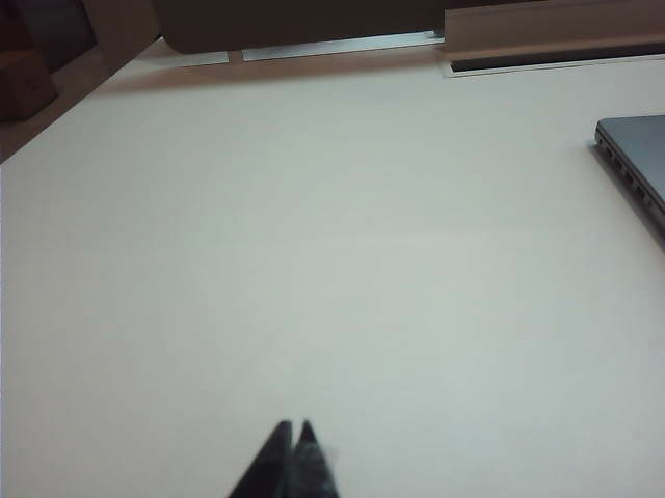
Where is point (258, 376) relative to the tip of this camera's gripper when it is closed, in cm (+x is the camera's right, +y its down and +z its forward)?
(-3.6, 3.1, 16.4)

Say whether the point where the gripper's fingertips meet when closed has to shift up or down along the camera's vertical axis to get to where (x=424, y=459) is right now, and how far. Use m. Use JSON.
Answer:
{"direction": "down", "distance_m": 0.056}

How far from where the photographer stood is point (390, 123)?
505 mm

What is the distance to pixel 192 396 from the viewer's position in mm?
252

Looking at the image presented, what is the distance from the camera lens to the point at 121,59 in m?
2.94

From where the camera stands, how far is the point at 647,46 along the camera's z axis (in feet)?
2.02

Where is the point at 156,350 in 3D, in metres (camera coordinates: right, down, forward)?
(-0.110, 0.059, 0.281)

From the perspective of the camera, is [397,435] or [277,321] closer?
[397,435]

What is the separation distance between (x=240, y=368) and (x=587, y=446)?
175mm

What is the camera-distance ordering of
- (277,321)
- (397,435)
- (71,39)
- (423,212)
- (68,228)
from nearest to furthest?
(397,435), (277,321), (423,212), (68,228), (71,39)

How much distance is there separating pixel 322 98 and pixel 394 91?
89 mm

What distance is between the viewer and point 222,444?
22.9 cm

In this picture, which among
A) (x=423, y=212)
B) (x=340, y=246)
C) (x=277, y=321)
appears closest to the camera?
(x=277, y=321)

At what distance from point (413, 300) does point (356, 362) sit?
0.189 feet

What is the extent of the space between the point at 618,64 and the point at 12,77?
3316 mm

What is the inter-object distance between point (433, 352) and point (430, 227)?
117 mm

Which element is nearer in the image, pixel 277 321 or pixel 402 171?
pixel 277 321

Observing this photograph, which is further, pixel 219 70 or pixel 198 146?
pixel 219 70

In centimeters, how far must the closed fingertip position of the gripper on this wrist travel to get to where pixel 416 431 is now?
14.4

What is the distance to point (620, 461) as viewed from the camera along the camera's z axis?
202mm

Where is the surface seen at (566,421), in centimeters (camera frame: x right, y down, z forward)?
(10.4, 7.9, 21.9)

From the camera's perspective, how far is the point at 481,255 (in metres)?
0.32

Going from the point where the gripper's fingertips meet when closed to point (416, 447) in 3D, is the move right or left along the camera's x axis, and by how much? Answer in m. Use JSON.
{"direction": "right", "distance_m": 0.043}

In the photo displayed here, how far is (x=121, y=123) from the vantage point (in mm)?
586

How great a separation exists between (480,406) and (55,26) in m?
4.17

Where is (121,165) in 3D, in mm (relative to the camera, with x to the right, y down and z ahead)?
(-228, -88, 491)

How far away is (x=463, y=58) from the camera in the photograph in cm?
65.0
